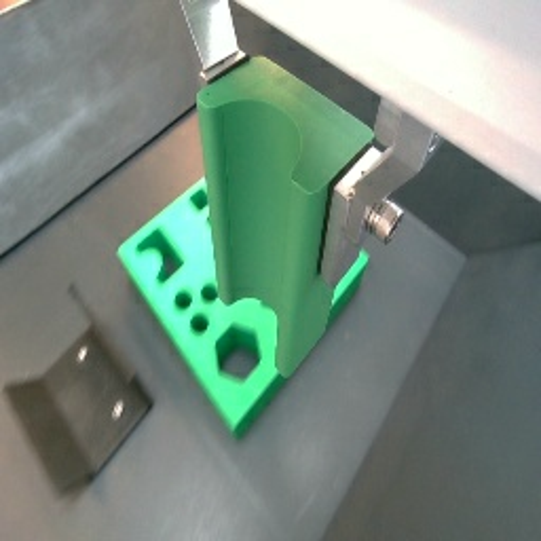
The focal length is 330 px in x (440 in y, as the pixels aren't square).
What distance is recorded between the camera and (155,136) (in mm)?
575

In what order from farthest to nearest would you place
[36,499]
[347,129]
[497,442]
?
[36,499] → [497,442] → [347,129]

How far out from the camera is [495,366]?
1.093ft

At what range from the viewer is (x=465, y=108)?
0.212 ft

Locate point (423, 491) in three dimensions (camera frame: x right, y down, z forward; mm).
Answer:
(145, 151, 297)

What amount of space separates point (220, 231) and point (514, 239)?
438mm

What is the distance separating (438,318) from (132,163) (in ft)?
1.644

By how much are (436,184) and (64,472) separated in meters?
0.528

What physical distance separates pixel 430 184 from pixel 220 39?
0.434m

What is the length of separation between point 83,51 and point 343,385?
1.780 feet

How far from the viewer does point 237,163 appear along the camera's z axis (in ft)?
0.466

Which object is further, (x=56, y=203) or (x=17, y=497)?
(x=56, y=203)

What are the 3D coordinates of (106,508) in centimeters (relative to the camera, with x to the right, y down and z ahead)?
(-16.4, 18.6, 33.9)

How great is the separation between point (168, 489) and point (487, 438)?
1.028 feet

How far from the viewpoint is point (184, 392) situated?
0.391 meters

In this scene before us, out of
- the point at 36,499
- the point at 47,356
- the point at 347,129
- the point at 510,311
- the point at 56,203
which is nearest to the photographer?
the point at 347,129

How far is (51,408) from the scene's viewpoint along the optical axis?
36.7 cm

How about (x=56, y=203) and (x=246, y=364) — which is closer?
(x=246, y=364)

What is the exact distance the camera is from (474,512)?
0.262 metres

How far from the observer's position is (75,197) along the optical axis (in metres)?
0.509

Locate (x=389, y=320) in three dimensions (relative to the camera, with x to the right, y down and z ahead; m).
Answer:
(0.166, 0.050, 0.436)

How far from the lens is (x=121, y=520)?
335 millimetres

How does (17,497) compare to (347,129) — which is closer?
(347,129)
